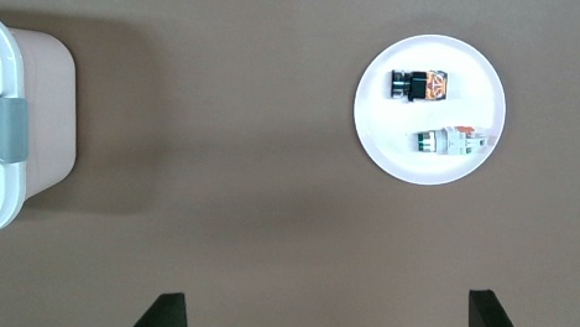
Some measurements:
**Left or right: which way must the jaws travel to line up with the white plate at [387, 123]? Return JSON.**
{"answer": "right"}

**Up or down, in the image from the gripper's camera, to point the fingers at the white plate? Return JSON.**
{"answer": "up"}

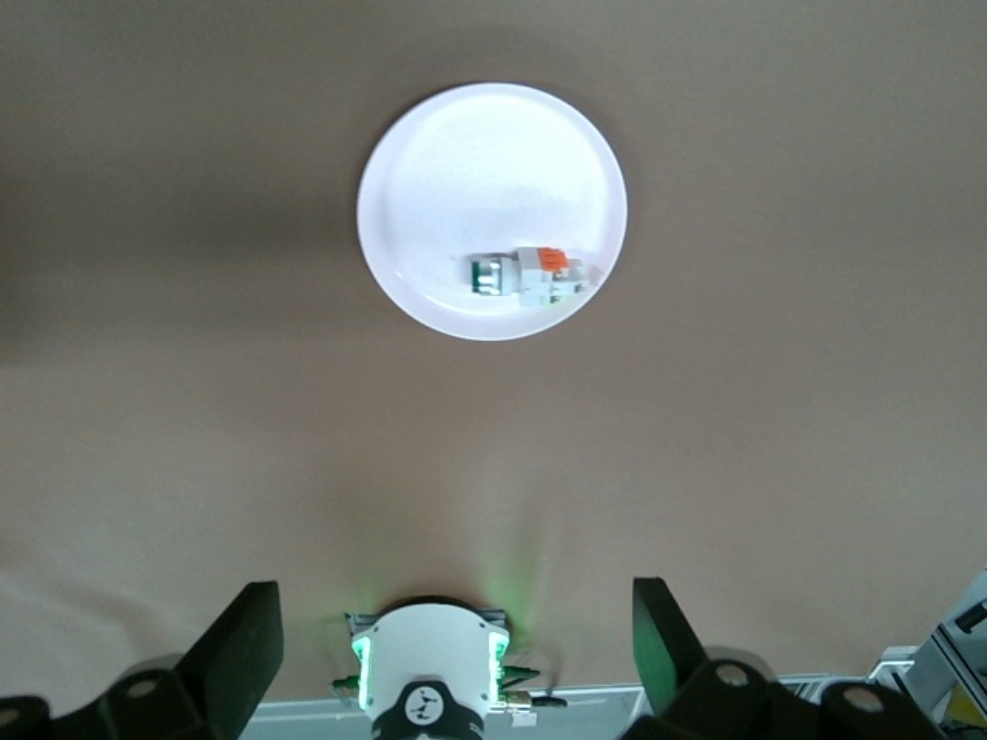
**Up or down, in the image from the gripper's camera, to point the fingers at the plate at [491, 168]? Return JSON.**
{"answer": "up"}

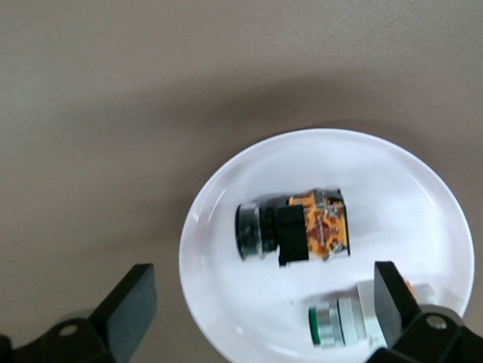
**Up or down, in the image from the gripper's camera, to point the fingers at the white plate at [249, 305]? Return JSON.**
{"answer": "down"}

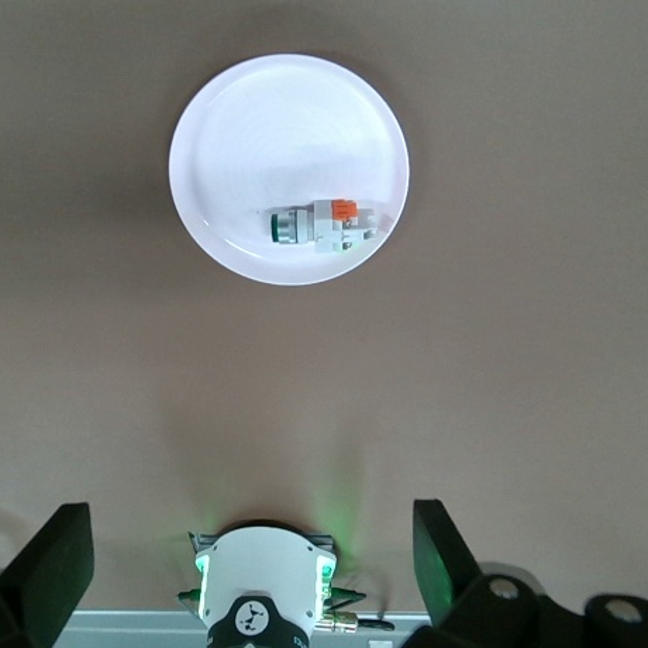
**Up or down, in the image from the gripper's camera, to point the fingers at the plate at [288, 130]? Return JSON.**
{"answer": "up"}

